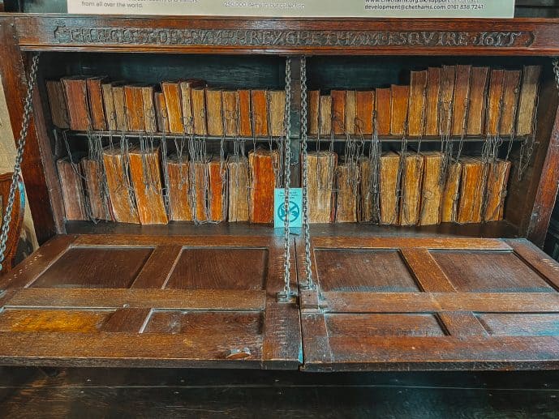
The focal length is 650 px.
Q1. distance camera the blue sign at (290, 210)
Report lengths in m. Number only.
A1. 2.49

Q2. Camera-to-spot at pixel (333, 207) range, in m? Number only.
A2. 2.68

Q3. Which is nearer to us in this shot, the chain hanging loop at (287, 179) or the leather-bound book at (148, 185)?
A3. chain hanging loop

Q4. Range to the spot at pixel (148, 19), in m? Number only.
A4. 2.18

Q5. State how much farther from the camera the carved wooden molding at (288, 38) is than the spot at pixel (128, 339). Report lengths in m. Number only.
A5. 0.40

